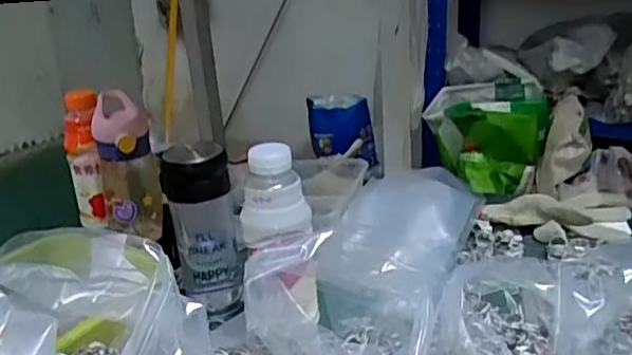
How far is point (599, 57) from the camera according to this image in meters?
1.778

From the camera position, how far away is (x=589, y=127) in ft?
5.326

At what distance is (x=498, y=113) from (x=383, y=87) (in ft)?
3.274

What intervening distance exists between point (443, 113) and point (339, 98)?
72.1 cm

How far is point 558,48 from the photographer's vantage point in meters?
1.734

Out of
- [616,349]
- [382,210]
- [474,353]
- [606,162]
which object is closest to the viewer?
[474,353]

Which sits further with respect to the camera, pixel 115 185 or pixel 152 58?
pixel 152 58

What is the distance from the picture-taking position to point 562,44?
1734 mm

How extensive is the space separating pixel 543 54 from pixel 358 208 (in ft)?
3.994

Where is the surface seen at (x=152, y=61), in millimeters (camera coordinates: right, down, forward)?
(-661, -468, 2471)

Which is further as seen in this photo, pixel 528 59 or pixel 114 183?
pixel 528 59

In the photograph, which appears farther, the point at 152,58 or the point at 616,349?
the point at 152,58

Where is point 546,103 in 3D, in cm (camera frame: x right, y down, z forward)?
(69.0, -22.3, 182.5)

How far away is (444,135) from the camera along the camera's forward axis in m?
1.837

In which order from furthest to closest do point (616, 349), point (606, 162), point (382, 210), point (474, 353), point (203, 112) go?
point (606, 162) > point (203, 112) > point (382, 210) > point (616, 349) > point (474, 353)

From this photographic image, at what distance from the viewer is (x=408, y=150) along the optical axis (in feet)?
2.912

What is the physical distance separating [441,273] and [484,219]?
12.0 centimetres

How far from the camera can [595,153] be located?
165.2 cm

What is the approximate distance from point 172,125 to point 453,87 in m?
1.120

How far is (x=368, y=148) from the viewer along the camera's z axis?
2380 mm

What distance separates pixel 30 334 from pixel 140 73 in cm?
233.2

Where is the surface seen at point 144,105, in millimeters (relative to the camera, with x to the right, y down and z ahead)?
(-753, -318, 2677)

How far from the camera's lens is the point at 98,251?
67.4 cm
